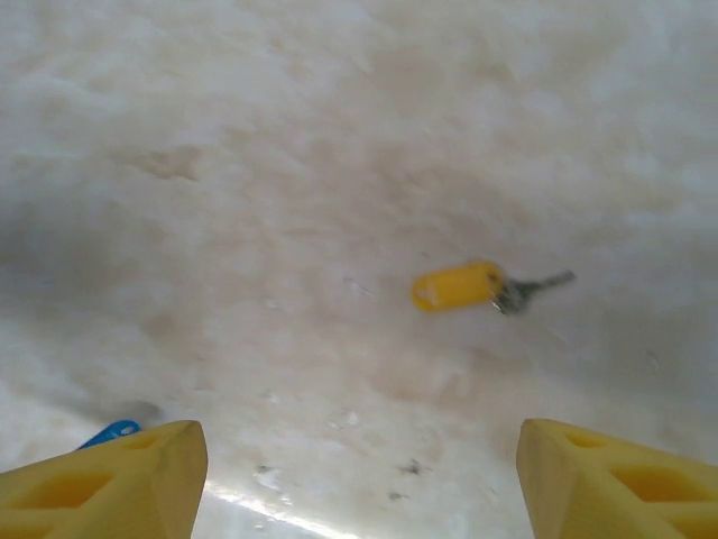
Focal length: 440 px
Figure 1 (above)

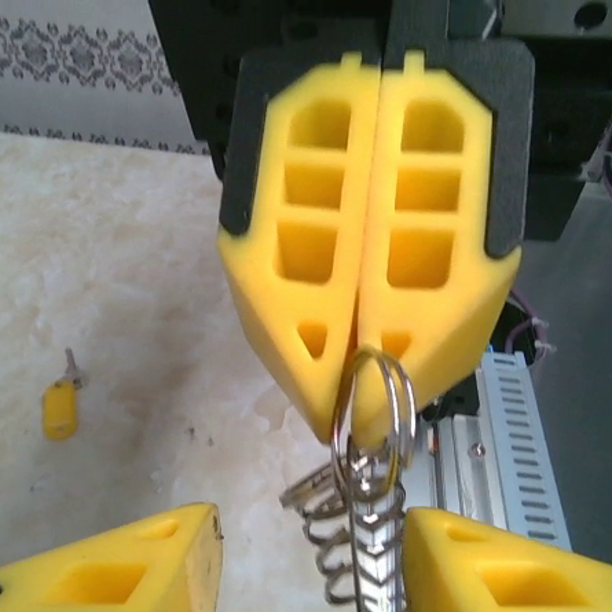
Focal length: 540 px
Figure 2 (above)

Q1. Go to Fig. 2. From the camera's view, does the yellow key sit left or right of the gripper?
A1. left

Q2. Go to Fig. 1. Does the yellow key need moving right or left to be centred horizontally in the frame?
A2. left

